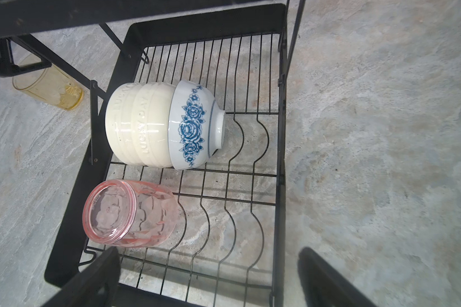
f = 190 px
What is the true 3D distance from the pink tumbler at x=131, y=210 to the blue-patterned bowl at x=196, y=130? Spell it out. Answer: Ten centimetres.
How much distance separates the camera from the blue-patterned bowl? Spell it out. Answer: Twenty-one centimetres.
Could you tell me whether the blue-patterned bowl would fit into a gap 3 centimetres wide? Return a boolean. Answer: False
